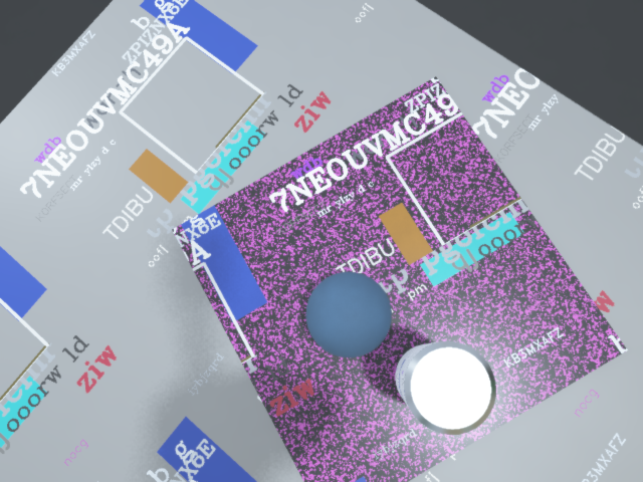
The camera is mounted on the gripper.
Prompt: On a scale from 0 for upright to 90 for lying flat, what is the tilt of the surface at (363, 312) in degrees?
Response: about 69°

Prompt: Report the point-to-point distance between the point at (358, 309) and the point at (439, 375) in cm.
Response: about 9.4 cm

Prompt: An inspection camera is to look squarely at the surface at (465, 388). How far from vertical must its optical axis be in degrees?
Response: about 0°

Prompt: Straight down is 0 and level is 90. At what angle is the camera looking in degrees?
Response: about 13°

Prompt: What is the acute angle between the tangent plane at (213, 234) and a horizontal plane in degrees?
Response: about 0°

